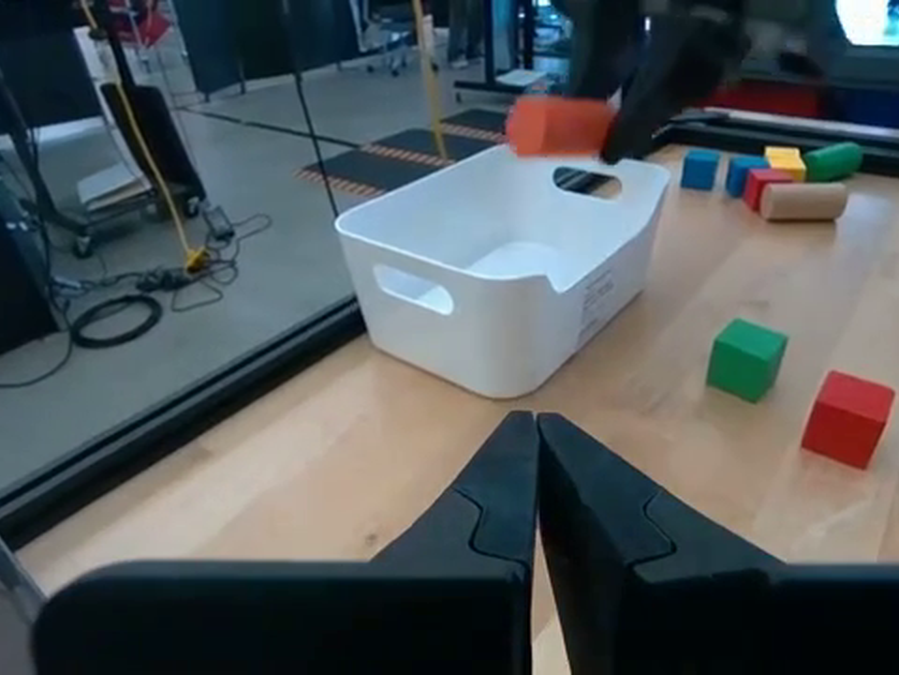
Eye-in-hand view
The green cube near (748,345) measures 3.5 cm across.
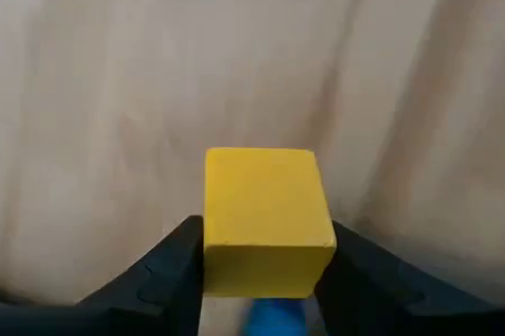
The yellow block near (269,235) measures 2.9 cm across.
